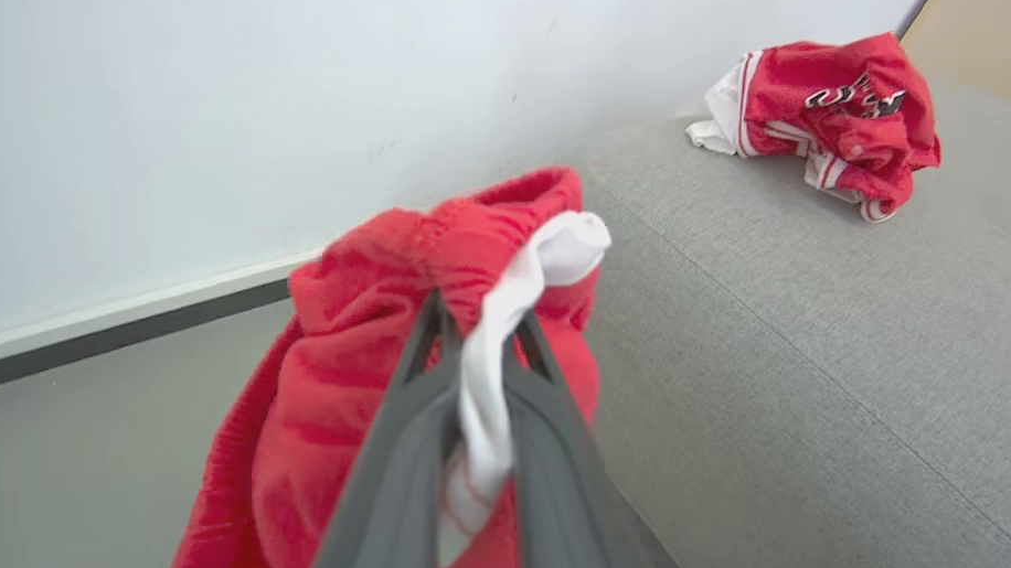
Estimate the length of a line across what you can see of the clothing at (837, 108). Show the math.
Physical size ≈ 19.7 cm
Edge pixels: (737, 65), (940, 153)
Size in the image = √((940 - 737)² + (153 - 65)²) = 221 px
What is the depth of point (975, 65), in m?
1.303
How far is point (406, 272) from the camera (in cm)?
10.5
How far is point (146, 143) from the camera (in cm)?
50.3
